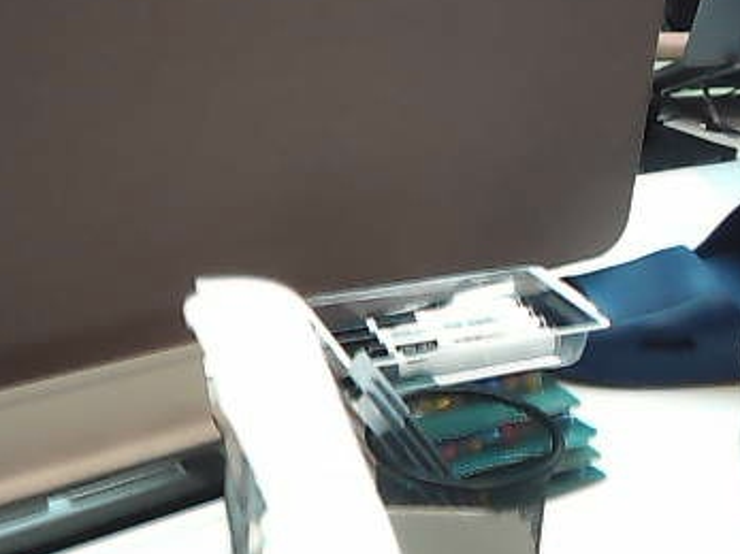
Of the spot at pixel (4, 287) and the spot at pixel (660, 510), the spot at pixel (4, 287) is higher.
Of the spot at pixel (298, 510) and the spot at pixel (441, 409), the spot at pixel (298, 510) is higher.
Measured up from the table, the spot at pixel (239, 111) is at 19.1 cm.
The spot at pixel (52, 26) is 25.1 cm above the table.
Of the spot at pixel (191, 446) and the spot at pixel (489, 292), the spot at pixel (191, 446) is lower.
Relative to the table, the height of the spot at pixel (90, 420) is 2.3 cm.
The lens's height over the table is 33.4 cm.
